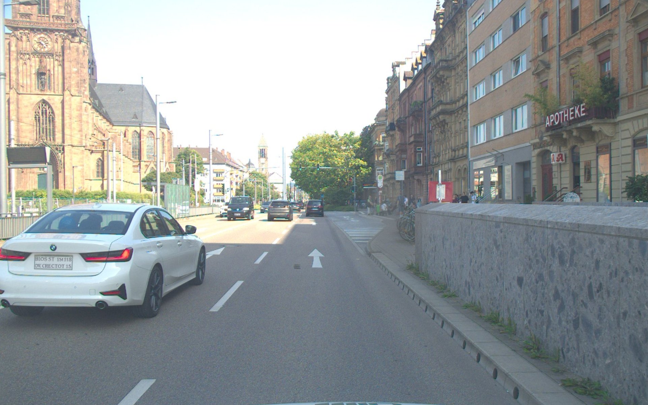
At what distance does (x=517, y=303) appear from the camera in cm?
597

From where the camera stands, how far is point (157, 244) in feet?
24.5

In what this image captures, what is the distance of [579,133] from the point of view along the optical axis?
25594 mm

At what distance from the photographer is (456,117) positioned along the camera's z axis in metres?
50.4

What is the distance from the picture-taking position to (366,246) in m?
19.4

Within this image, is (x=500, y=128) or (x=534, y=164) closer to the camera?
(x=534, y=164)

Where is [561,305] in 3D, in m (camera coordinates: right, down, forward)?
(2.15, 0.89, 4.93)

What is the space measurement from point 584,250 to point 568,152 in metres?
26.2

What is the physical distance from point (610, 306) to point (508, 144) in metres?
34.7

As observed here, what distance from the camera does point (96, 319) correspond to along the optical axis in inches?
226

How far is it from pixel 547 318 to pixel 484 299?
1.84 m

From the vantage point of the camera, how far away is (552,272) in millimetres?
5113

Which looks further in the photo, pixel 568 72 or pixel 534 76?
pixel 534 76

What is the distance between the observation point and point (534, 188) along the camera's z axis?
32780 mm

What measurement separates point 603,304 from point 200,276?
7.98 m

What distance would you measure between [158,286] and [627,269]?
555 cm

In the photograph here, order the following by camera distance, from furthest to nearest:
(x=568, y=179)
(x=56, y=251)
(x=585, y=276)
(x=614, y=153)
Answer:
(x=568, y=179) → (x=614, y=153) → (x=56, y=251) → (x=585, y=276)

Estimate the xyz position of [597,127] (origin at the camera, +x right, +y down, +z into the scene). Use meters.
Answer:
(12.01, -3.12, 23.86)

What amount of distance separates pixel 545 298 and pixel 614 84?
73.0 feet

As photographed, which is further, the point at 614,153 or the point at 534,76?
the point at 534,76

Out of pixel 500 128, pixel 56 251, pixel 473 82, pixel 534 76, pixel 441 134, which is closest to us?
pixel 56 251

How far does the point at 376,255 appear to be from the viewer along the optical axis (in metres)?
15.0

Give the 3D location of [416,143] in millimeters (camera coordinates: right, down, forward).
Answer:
(10824, -6639, 64038)
